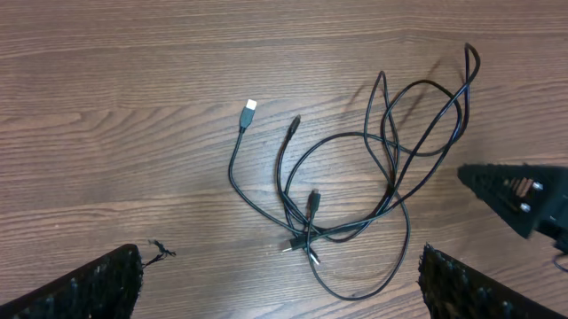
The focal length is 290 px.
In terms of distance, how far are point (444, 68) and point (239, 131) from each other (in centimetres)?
34.2

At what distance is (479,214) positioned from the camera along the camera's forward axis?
1.447 ft

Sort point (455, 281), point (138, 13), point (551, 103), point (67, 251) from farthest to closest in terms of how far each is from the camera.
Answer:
point (551, 103) > point (138, 13) > point (67, 251) > point (455, 281)

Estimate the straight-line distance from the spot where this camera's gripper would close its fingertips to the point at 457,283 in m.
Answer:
0.051

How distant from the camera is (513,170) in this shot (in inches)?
10.42

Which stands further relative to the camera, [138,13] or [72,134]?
[138,13]

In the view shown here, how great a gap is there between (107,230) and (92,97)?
181 millimetres

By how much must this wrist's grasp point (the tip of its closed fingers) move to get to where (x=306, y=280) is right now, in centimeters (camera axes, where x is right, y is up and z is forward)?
(3.1, -13.4, 30.4)

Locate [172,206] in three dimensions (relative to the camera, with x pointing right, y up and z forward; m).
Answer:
(-0.151, -0.062, 0.387)

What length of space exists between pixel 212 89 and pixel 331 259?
0.963 ft

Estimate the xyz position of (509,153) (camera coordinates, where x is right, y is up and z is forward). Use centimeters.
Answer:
(36.1, 1.0, 45.8)

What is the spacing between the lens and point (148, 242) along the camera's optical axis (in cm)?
37.9

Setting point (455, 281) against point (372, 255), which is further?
point (372, 255)

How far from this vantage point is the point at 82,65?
1.287ft

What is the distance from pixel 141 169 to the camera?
38.7 centimetres

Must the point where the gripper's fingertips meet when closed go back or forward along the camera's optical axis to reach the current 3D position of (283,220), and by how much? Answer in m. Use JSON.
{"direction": "forward", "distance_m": 0.309}

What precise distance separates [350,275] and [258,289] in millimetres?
129

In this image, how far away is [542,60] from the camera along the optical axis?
19.10 inches

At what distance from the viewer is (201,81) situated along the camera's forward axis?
41.0cm

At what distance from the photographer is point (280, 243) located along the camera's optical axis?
0.400m

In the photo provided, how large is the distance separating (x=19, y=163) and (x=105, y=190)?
0.366 feet

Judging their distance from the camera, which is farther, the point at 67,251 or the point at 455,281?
the point at 67,251

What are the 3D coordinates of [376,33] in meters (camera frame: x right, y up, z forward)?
(0.145, 0.200, 0.453)

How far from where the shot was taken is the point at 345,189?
419 millimetres

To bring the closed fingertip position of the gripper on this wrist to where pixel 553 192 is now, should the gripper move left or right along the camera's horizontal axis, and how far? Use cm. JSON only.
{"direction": "right", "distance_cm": 22.5}

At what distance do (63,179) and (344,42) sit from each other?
440 millimetres

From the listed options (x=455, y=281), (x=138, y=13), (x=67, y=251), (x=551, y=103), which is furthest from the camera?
(x=551, y=103)
